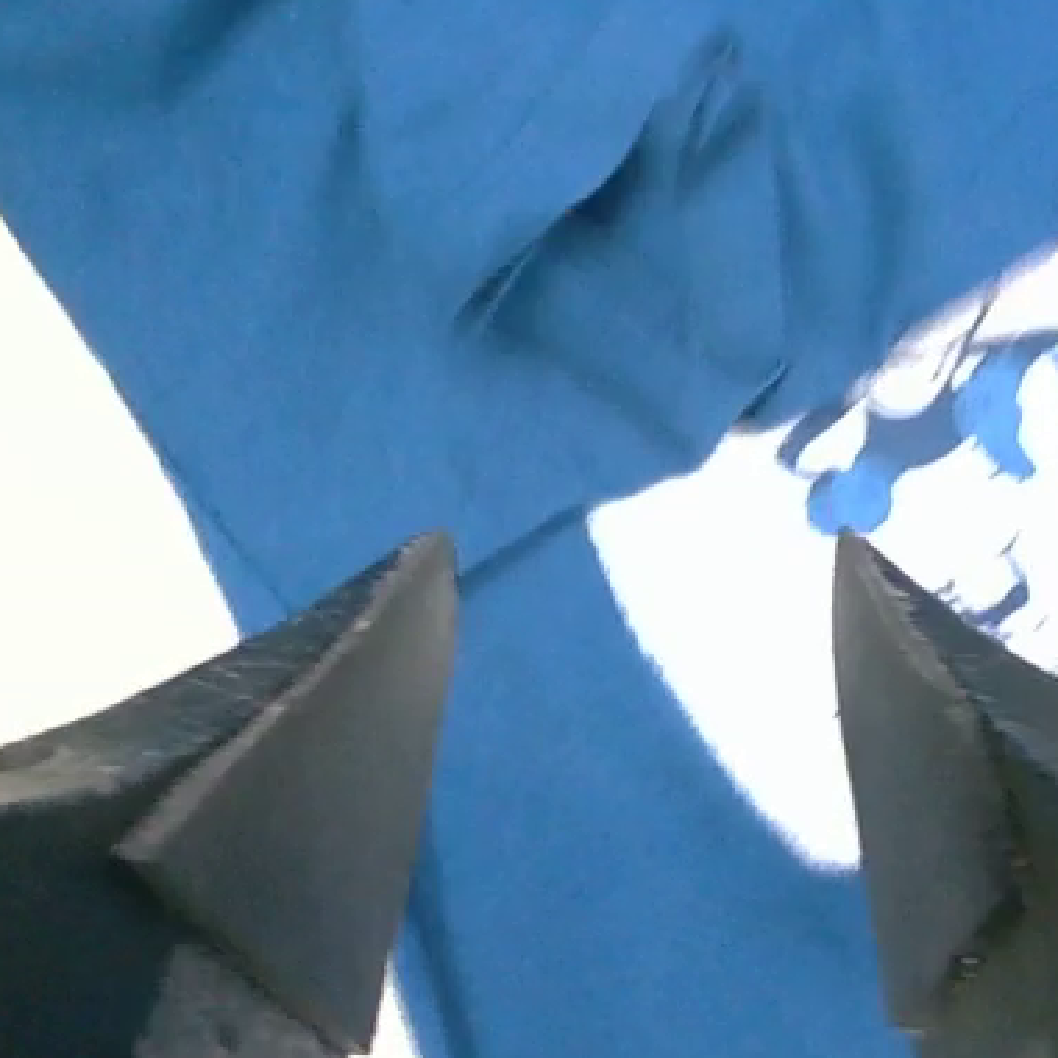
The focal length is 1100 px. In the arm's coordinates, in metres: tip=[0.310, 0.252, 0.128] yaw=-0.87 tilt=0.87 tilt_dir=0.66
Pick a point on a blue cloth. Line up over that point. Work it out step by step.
Blue cloth: at (477, 132)
Where the gripper would land: (634, 498)
Offset right in the picture ≈ -0.038 m
Offset up in the picture ≈ 0.087 m
Picture right, in the arm's axes = (cos(yaw), sin(yaw)) = (cos(-0.87), sin(-0.87)) = (0.645, -0.764)
Picture up, in the arm's axes = (-sin(yaw), cos(yaw)) = (0.764, 0.645)
Move = offset right * picture right + offset up * picture up = -0.038 * (0.645, -0.764) + 0.087 * (0.764, 0.645) = (0.042, 0.085) m
Target = tip + move = (0.310, 0.252) + (0.042, 0.085) = (0.352, 0.337) m
Length of the move = sqrt(0.042^2 + 0.085^2) = 0.095 m
Lined up already (within 0.02 m)? 0.095 >= 0.02, so no
